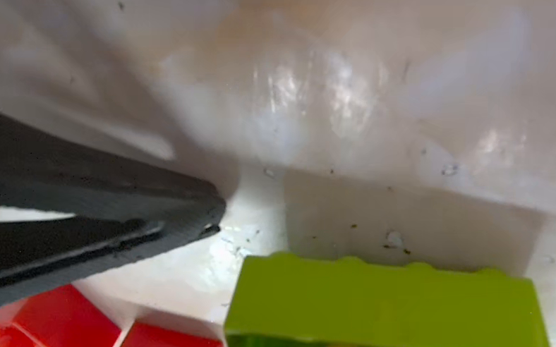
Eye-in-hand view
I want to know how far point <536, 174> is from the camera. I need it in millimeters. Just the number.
85
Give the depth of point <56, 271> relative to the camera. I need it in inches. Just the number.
4
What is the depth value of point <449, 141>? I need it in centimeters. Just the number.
9
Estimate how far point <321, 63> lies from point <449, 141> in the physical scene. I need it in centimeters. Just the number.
3
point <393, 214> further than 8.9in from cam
No.
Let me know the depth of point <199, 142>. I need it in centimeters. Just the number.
11
